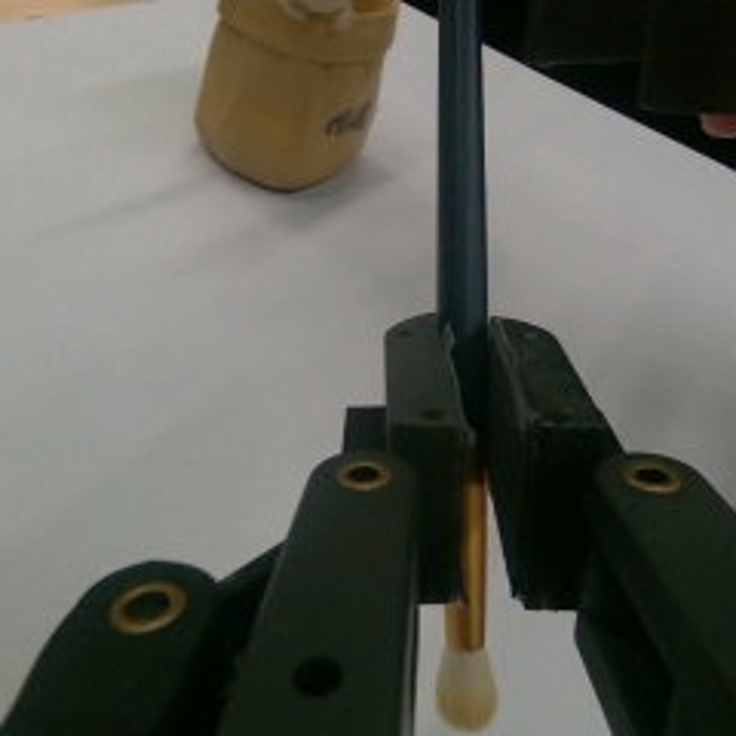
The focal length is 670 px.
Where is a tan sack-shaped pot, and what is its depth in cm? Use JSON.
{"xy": [292, 69], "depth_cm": 26.4}
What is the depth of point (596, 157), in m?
0.42
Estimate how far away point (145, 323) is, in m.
0.23
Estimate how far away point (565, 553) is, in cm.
8.2
